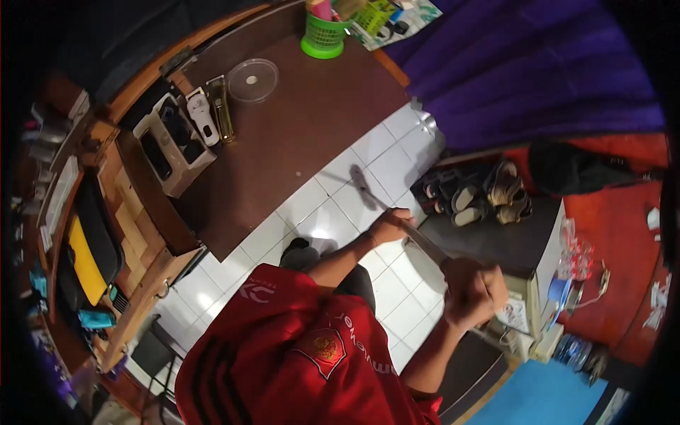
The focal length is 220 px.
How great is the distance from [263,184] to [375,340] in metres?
0.390

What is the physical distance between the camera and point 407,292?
4.606 ft

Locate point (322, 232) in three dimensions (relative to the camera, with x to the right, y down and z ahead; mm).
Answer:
(-133, 86, 1274)

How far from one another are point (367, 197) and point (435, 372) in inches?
43.14

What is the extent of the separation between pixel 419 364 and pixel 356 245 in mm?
273

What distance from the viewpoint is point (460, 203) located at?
93.1 cm

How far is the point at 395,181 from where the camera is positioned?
1.406 m

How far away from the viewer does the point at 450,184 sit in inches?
41.39

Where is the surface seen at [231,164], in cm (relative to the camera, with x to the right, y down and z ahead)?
(-25.5, -12.0, 43.1)

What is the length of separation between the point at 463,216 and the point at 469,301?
945 millimetres

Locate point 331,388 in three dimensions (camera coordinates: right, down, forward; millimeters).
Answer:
(-13, 162, 161)

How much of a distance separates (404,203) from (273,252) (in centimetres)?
89.2

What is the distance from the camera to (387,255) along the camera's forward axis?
4.525ft

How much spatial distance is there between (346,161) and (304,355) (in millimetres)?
1235

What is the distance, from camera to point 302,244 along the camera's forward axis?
123.4 cm

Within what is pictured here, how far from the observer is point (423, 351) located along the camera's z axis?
0.279m

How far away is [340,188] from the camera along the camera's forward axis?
1.301 meters

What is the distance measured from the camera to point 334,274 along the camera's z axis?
0.409 metres
